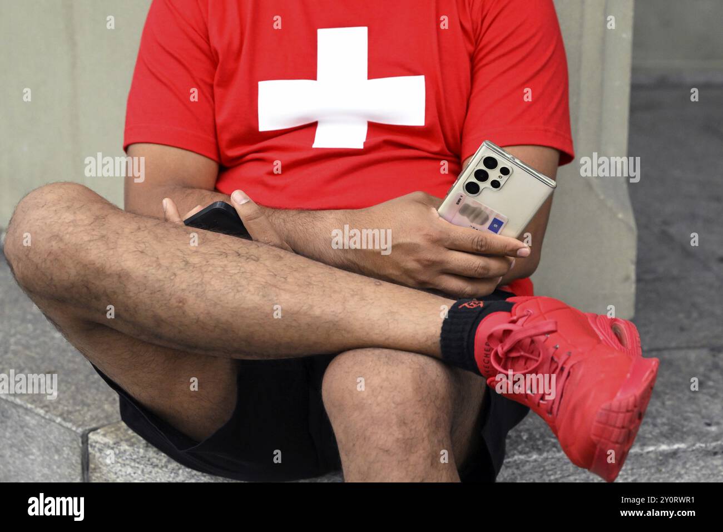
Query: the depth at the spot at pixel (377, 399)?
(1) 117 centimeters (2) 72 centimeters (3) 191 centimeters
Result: 1
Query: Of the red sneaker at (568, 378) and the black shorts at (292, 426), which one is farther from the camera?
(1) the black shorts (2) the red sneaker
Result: 1
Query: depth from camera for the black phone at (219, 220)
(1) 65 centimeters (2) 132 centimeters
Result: 2
